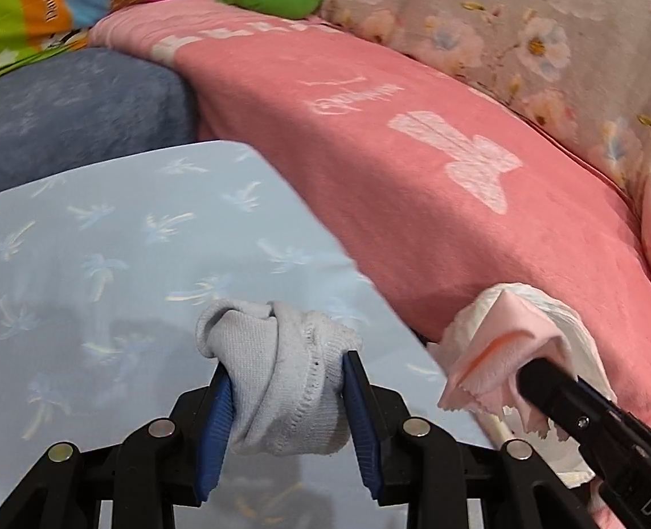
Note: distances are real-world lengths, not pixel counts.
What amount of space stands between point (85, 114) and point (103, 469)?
24.03 inches

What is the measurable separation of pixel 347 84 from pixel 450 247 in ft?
1.160

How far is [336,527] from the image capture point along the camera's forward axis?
189 millimetres

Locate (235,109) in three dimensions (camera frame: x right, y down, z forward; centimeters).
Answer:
(-15.0, -27.0, 54.9)

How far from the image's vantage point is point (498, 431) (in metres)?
0.256

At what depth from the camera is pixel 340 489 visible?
0.208 m

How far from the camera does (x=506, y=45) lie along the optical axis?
746 mm

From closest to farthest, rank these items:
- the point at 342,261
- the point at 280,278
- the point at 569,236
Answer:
the point at 280,278 < the point at 342,261 < the point at 569,236

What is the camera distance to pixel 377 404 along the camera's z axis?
89 millimetres

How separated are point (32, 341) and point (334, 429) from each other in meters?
0.248

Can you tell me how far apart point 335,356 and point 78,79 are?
752 millimetres

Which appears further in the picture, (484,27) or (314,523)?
(484,27)

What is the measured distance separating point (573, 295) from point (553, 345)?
1.223ft

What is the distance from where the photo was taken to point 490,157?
560mm

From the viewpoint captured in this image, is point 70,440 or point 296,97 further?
point 296,97

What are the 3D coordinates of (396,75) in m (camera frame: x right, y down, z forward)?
(0.172, -0.437, 0.719)

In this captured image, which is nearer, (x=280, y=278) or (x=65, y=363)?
(x=65, y=363)

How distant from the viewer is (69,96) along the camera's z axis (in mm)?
458

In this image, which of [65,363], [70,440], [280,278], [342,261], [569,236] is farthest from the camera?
[569,236]

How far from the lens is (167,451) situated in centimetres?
6.7

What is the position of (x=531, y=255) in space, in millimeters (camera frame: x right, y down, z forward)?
(273, -13, 407)

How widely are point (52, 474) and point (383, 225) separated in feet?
1.580

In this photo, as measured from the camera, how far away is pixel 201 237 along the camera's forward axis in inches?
12.49
